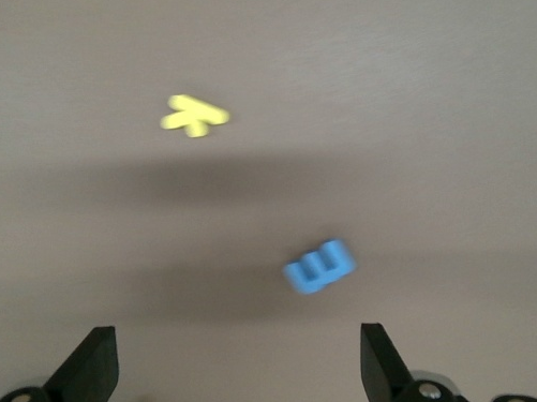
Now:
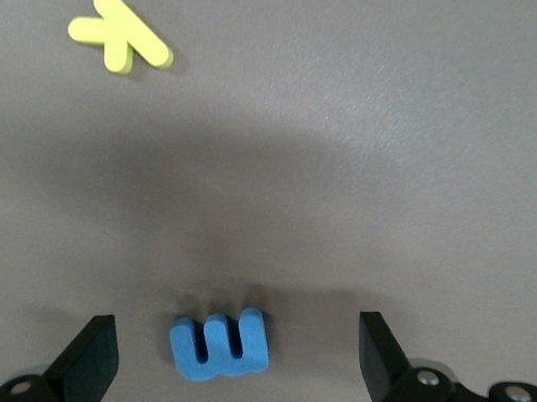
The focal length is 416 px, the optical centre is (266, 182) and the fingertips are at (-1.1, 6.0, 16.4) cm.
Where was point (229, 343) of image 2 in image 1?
[324, 263]
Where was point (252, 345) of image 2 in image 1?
[339, 258]
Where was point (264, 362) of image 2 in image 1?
[353, 265]
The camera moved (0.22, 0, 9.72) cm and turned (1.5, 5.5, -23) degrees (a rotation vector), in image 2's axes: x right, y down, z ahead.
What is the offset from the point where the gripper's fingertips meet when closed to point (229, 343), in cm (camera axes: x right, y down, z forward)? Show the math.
Same point in image 1: (324, 263)
Lens distortion: small
Corrected for the turn = (324, 263) rotated by (-1.5, -5.5, 23) degrees = (247, 282)
Shift in y = 282 - 343 = -61 px
Pixels from centre = 282 - 182 = 100 px
Depth = (focal length × move down - pixels from centre × move ahead) / shift = (416 × 0 - 100 × 9.72) / (-61) = (0 - 972) / (-61) = -972 / (-61) = 15.9 cm
Right of the camera = (x - centre x) × depth / focal length = (229 - 266) × 15.9 / 416 = -1.4 cm
Down from the camera = (y - centre y) × depth / focal length = (343 - 182) × 15.9 / 416 = 6.2 cm
Offset = (right, down, depth) - fingertips = (-1.4, 6.2, 15.9) - (-1.1, 6.0, 16.4) = (-0.3, 0.2, -0.5) cm
Is that point where the fingertips would close? yes
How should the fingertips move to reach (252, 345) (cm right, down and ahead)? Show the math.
Same point in image 1: (339, 258)
Lens distortion: small
Corrected for the turn = (339, 258) rotated by (-1.5, -5.5, 23) degrees = (262, 283)
Shift in y = 283 - 345 = -62 px
Pixels from centre = 283 - 182 = 101 px
Depth = (focal length × move down - pixels from centre × move ahead) / shift = (416 × 0 - 101 × 9.72) / (-62) = (0 - 981.72) / (-62) = -981.72 / (-62) = 15.8 cm
Right of the camera = (x - centre x) × depth / focal length = (252 - 266) × 15.8 / 416 = -0.5 cm
Down from the camera = (y - centre y) × depth / focal length = (345 - 182) × 15.8 / 416 = 6.2 cm
Offset = (right, down, depth) - fingertips = (-0.5, 6.2, 15.8) - (-1.1, 6.0, 16.4) = (0.6, 0.2, -0.6) cm
Is that point where the fingertips would close? yes
